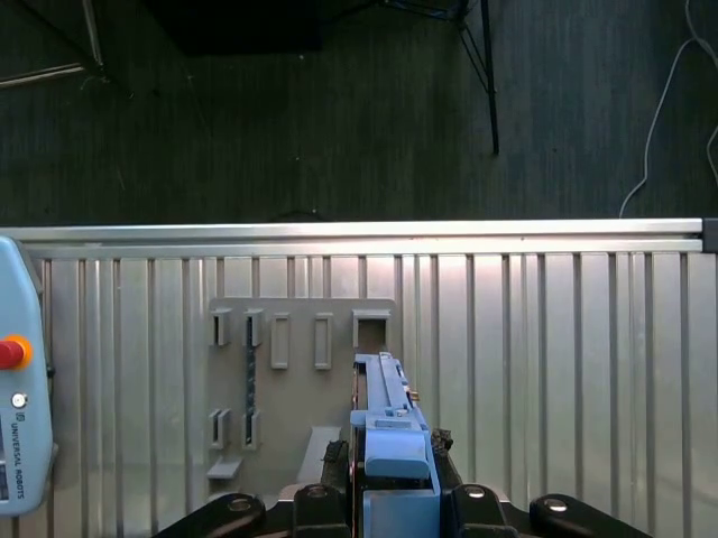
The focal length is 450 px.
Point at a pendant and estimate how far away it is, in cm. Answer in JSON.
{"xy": [17, 416], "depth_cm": 45.7}
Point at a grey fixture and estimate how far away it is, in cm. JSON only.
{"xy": [296, 378], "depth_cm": 48.4}
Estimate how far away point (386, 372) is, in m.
0.212
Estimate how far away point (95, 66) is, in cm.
116.4
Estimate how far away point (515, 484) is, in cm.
49.3
